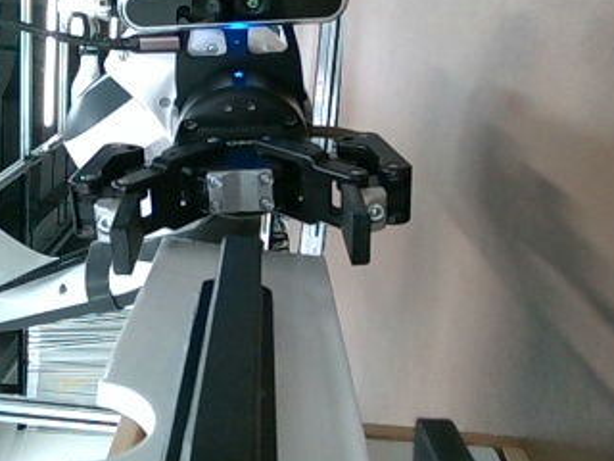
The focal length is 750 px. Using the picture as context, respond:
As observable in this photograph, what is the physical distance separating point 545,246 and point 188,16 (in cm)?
21.2

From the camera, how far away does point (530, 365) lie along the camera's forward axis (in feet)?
1.296

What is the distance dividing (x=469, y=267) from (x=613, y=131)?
0.666ft

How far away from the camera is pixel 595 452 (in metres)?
0.322

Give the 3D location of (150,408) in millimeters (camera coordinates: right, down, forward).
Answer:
(-44, 49, 210)

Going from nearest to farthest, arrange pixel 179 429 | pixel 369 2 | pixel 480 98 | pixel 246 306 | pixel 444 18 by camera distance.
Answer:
pixel 179 429
pixel 246 306
pixel 480 98
pixel 444 18
pixel 369 2

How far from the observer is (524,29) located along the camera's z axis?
1.405ft

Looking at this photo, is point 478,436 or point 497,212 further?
point 497,212

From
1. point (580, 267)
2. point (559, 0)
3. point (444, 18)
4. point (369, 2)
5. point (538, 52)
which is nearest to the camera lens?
point (580, 267)

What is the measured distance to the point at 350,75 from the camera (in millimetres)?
1256

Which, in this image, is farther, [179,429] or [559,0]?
[559,0]

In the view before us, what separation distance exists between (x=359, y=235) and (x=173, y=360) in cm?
10.4

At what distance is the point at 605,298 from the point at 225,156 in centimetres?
17.5

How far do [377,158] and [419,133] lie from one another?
1.160 ft

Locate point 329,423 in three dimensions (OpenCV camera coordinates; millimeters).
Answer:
(6, 53, 211)

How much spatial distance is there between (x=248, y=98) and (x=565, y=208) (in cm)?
16.1

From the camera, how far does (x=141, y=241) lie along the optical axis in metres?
0.321

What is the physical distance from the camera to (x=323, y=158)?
33.8 cm

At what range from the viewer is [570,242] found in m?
0.355

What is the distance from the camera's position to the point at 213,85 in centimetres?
37.5

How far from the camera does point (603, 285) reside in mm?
321

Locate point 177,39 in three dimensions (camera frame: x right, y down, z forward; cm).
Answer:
(-6.7, -9.9, 37.3)

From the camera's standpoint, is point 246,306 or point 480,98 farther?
point 480,98
